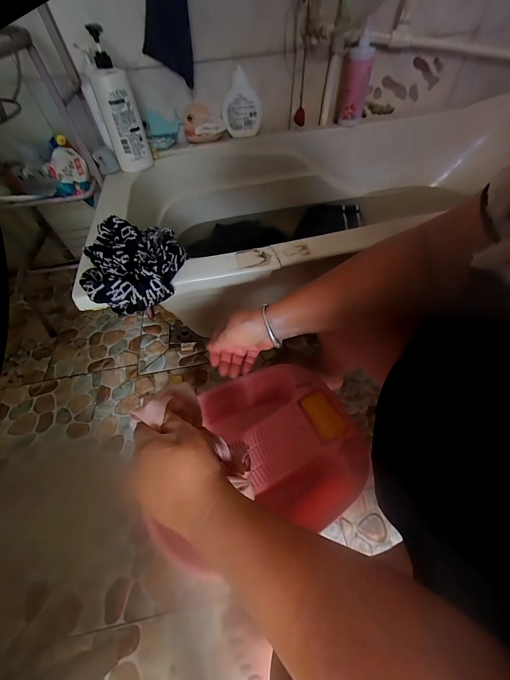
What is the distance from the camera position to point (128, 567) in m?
0.567

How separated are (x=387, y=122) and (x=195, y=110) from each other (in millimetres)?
684

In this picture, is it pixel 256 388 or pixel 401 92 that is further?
pixel 401 92

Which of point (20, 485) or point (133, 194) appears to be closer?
point (20, 485)

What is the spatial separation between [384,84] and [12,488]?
1.641m

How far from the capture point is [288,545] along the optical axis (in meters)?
0.187

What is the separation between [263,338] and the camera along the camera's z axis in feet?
1.215

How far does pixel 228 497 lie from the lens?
0.705 ft

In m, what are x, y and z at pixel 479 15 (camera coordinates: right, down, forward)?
(0.643, -0.929, 0.754)

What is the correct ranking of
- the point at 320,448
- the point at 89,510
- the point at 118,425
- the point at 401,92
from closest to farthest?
1. the point at 320,448
2. the point at 89,510
3. the point at 118,425
4. the point at 401,92

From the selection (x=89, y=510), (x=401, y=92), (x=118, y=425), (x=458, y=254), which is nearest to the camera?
(x=458, y=254)

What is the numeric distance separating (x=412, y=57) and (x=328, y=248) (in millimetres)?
851

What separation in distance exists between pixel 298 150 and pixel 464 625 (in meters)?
1.138

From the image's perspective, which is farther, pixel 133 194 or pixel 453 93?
pixel 453 93

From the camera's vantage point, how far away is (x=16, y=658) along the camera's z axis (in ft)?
1.635

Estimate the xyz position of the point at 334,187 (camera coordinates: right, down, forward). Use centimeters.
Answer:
(31.9, -61.3, 106.1)

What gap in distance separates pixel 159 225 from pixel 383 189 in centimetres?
92.9

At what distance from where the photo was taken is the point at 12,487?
0.674 m

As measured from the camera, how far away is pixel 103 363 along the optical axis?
0.884m

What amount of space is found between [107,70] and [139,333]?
71.5cm

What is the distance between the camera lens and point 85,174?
76.1 centimetres

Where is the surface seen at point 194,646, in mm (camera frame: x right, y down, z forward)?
(-114, 575, 494)

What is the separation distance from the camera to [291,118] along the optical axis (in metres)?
0.950
